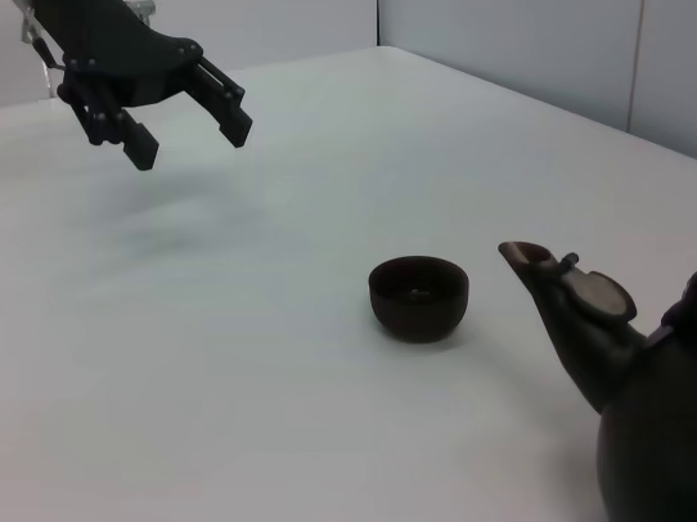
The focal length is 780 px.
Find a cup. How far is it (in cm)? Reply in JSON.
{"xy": [419, 296], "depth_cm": 41.5}
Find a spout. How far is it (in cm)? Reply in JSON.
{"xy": [556, 297], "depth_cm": 29.9}
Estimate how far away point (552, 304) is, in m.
0.300
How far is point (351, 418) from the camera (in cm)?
35.1
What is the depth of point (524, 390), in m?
0.364
